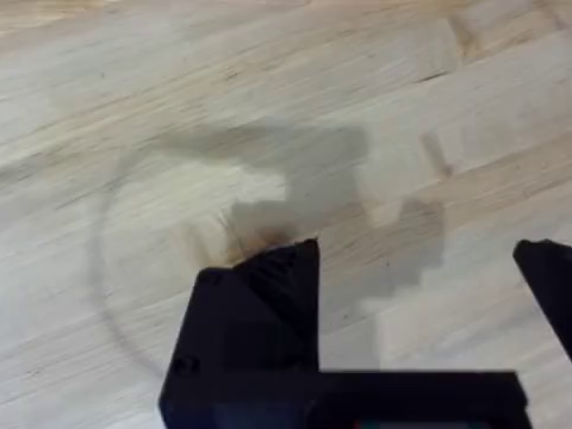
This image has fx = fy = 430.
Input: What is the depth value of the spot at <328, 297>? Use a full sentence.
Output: The scene depth at the spot at <328, 297> is 38.3 cm.
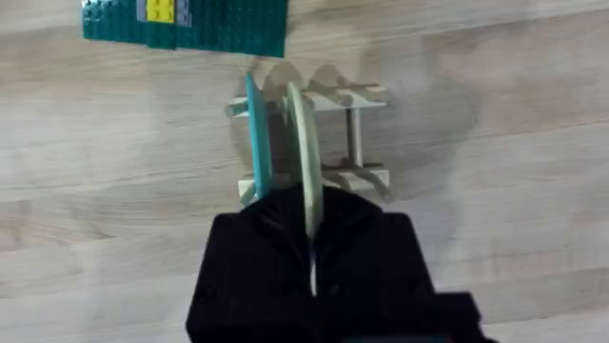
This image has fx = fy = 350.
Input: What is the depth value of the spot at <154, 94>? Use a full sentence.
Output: The scene depth at the spot at <154, 94> is 29.0 cm.
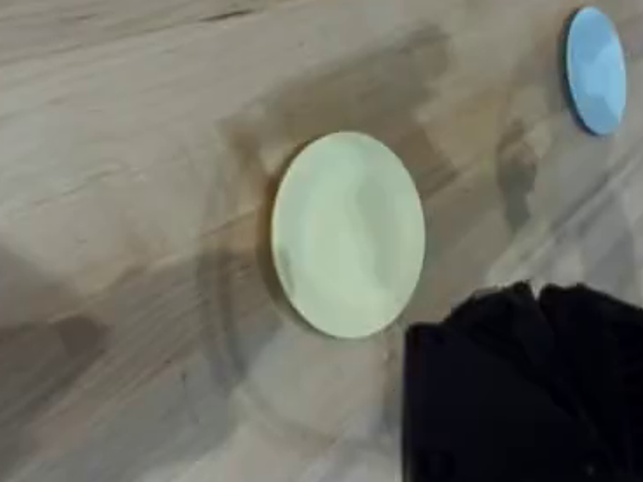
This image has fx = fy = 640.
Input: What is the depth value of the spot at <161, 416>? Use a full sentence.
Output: The scene depth at the spot at <161, 416> is 28.7 cm.
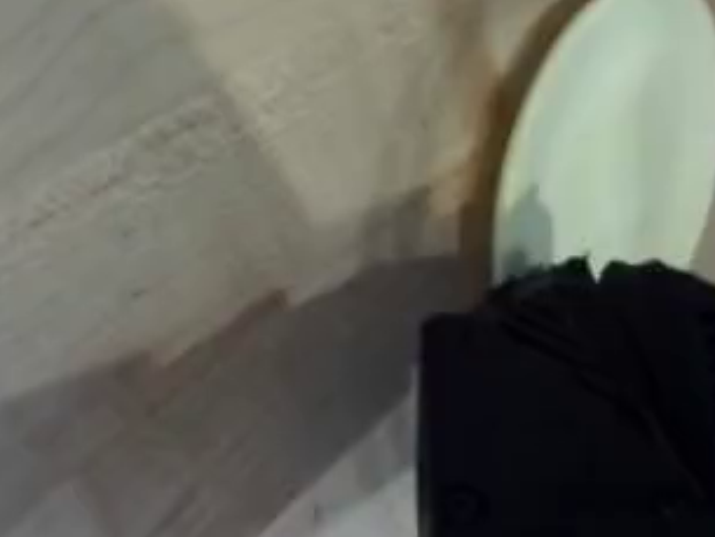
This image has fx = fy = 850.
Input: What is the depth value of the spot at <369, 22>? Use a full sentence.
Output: The scene depth at the spot at <369, 22> is 16.2 cm.
